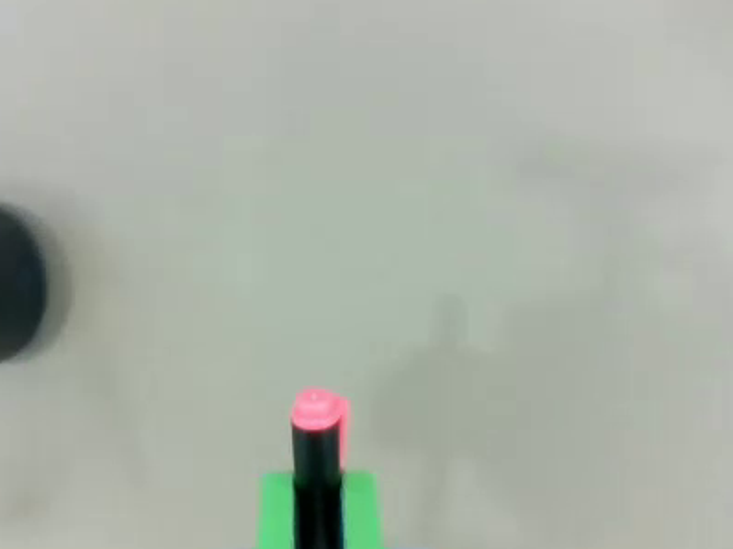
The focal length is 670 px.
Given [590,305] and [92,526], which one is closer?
[590,305]

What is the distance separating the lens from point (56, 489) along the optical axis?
0.309 metres

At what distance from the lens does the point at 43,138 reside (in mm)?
295

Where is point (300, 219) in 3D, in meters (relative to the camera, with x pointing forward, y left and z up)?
(0.288, 0.028, 0.024)

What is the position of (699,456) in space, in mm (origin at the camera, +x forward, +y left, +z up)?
(280, -158, -82)

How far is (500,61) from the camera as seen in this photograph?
27.4cm

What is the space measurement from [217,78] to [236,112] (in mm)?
19

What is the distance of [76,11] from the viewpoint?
0.287 meters

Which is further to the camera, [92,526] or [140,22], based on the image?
[92,526]

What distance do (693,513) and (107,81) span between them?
34.5 centimetres

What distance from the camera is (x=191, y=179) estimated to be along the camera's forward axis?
0.952 feet

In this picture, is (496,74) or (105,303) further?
(105,303)

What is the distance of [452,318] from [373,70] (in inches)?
4.39

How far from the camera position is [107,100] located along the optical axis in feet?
0.951

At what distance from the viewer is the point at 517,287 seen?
11.12 inches

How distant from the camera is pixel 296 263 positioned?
289 millimetres

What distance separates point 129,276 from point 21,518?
15.3 centimetres

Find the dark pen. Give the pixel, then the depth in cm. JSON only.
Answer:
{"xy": [315, 456], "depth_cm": 12.4}
